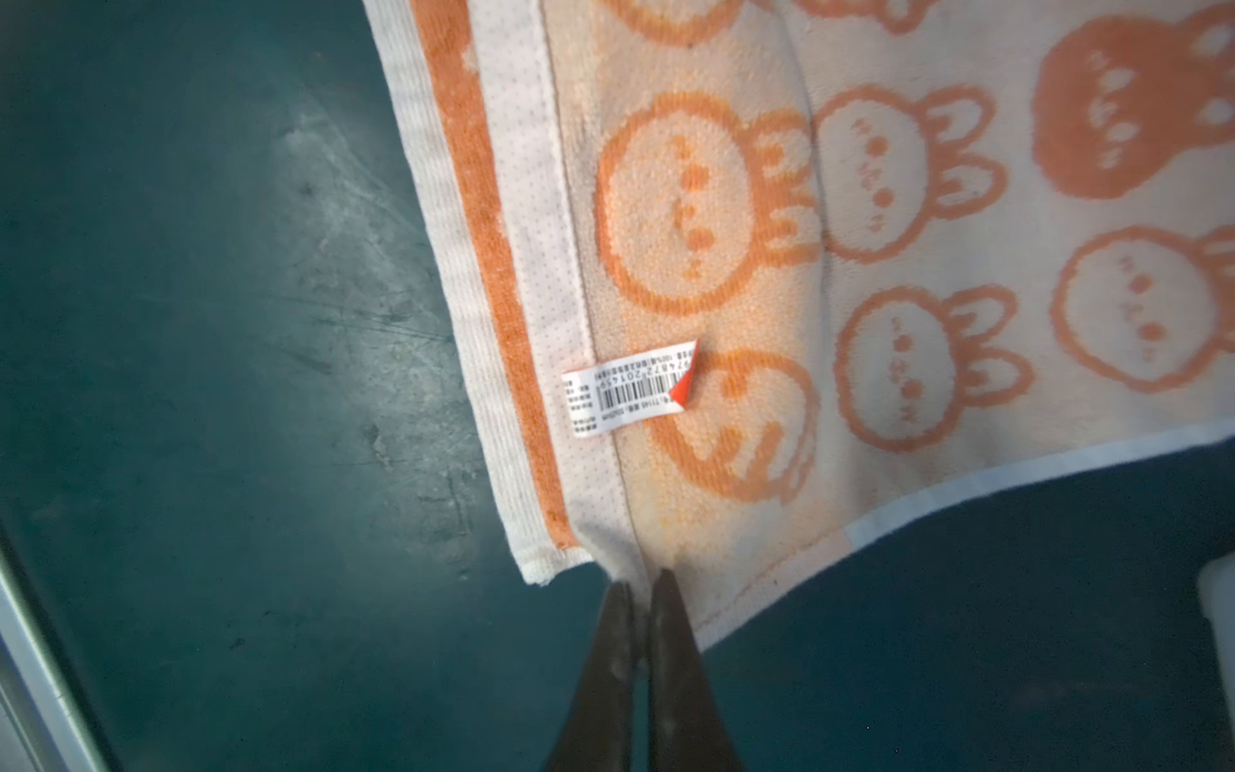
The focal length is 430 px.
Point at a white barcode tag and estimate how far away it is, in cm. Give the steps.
Location: (628, 391)
Edge pixels: (567, 408), (692, 373)
Size in the image = sqrt((692 - 567)^2 + (408 - 373)^2) = 130 px
Physical size ≈ 3.5 cm
Distance = focal length * physical size / size in the image = 430 * 3.5 / 130 = 11.6 cm
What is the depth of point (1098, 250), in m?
0.136
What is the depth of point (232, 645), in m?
0.149
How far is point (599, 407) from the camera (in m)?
0.116
